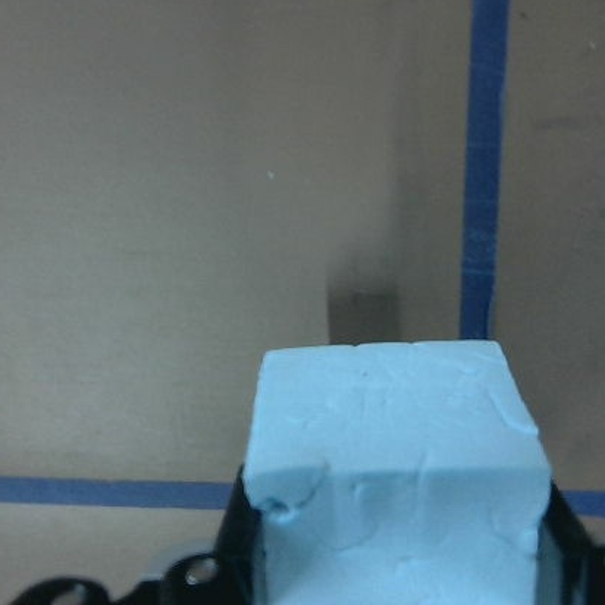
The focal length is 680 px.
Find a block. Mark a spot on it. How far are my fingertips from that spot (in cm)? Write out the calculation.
Where the fingertips would meet: pixel (389, 498), depth ≈ 16.0 cm
Block: pixel (400, 476), depth ≈ 12.6 cm
Forward = object depth - fingertip depth = 12.6 - 16.0 = -3.4 cm
Right of the fingertips ≈ -0.1 cm
Down from the fingertips ≈ -1.6 cm
Distance = √(forward² + right² + down²) = √((-3.4)² + (-0.1)² + (-1.6)²) = 3.8 cm
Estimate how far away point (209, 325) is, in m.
0.21
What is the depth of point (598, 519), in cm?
21.8
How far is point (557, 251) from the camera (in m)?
0.20
